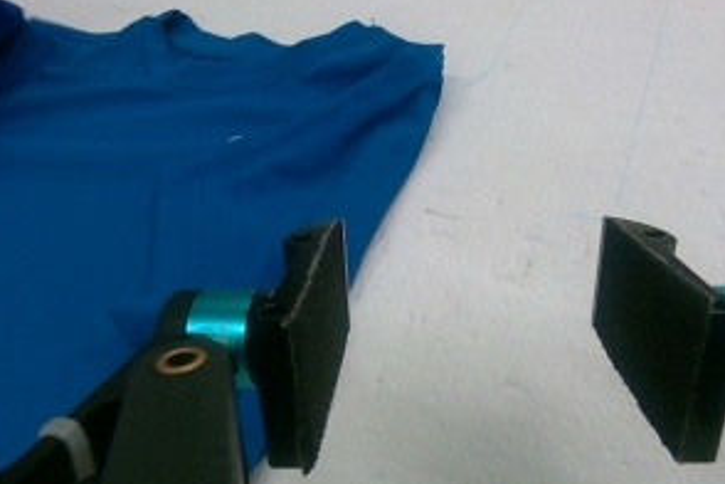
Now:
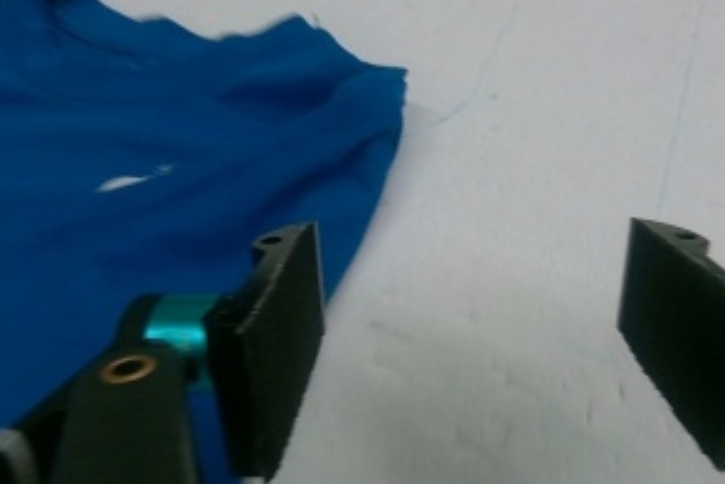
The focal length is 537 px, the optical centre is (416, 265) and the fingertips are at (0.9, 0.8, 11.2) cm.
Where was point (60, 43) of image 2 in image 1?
[176, 58]
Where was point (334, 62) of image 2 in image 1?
[386, 45]
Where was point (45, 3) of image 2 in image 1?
[163, 33]
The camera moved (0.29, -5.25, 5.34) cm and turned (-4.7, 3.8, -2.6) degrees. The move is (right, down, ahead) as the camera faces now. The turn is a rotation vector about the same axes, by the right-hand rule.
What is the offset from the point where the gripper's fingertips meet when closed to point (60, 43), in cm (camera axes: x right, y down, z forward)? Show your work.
Same point in image 1: (176, 58)
Lens distortion: small
Without the rotation = (176, 58) rotated by (4.7, -3.8, 2.6) degrees = (133, -15)
Parallax in x = 133 - 60 = 73 px
Pixels from centre = 133 - 416 = -283 px
Depth = (focal length * move right - pixels from centre * move ahead) / parallax = (537 * 0.29 - (-283) * 5.34) / 73 = (155.73 - (-1511.22)) / 73 = 1666.95 / 73 = 22.8 cm
Right of the camera ~ -15.3 cm
Down from the camera ~ -9.6 cm
From the fingertips = (right, down, depth) - fingertips = (-15.3, -9.6, 22.8) - (0.9, 0.8, 11.2) = (-16.2, -10.4, 11.6) cm
Would the fingertips close on that exact spot? no
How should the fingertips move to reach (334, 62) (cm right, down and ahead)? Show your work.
Same point in image 1: (386, 45)
Lens distortion: small
Without the rotation = (386, 45) rotated by (4.7, -3.8, 2.6) degrees = (360, -12)
Parallax in y = -12 - 62 = -74 px
Pixels from centre = -12 - 265 = -277 px
Depth = (focal length * move down - pixels from centre * move ahead) / parallax = (537 * (-5.25) - (-277) * 5.34) / (-74) = (-2819.25 - (-1479.18)) / (-74) = -1340.07 / (-74) = 18.1 cm
Right of the camera = (x - centre x) * depth / focal length = (334 - 416) * 18.1 / 537 = -2.8 cm
Down from the camera = (y - centre y) * depth / focal length = (62 - 265) * 18.1 / 537 = -6.8 cm
From the fingertips = (right, down, depth) - fingertips = (-2.8, -6.8, 18.1) - (0.9, 0.8, 11.2) = (-3.7, -7.6, 6.9) cm
Would the fingertips close on that exact spot? no
